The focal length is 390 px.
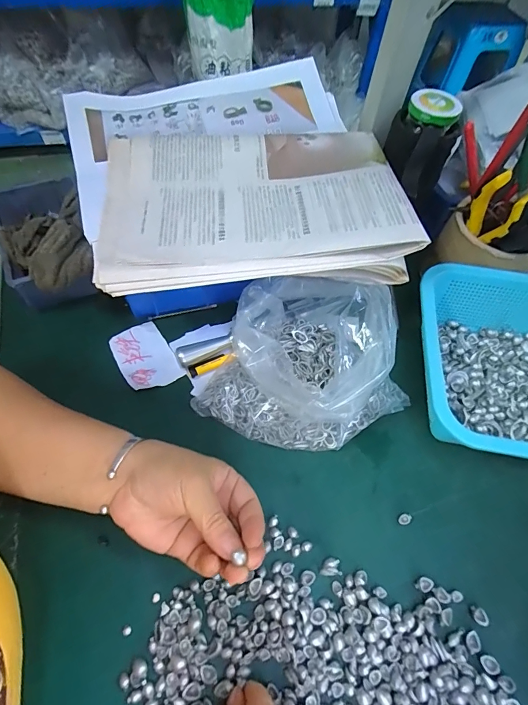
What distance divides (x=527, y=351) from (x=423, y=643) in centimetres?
30.4

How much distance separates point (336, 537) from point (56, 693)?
0.730 feet

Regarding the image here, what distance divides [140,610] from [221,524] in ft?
0.342

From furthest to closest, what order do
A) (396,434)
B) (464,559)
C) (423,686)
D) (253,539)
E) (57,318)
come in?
(57,318)
(396,434)
(464,559)
(423,686)
(253,539)

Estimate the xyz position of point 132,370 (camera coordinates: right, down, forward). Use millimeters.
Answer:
(-131, 18, 386)

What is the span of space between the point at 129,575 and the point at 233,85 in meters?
0.515

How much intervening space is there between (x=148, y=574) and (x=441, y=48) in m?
2.378

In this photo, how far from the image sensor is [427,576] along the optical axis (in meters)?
0.311

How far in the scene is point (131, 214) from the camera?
35.7cm

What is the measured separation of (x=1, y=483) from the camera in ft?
0.888

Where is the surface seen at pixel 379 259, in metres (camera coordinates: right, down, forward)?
(0.100, -0.080, 0.335)

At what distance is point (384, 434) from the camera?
37.0cm

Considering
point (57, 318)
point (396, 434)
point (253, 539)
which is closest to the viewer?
point (253, 539)

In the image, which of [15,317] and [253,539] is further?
[15,317]

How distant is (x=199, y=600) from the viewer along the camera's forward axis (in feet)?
0.951

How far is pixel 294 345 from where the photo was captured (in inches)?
14.44

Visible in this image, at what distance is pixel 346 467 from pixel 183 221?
26.8cm

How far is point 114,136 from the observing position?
0.420 meters

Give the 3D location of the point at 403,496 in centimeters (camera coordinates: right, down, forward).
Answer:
(12.4, 12.8, 34.3)

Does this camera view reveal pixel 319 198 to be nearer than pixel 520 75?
Yes

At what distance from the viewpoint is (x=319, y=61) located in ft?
5.172

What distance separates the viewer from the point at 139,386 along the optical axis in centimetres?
37.3

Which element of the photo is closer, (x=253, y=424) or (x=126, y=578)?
(x=126, y=578)
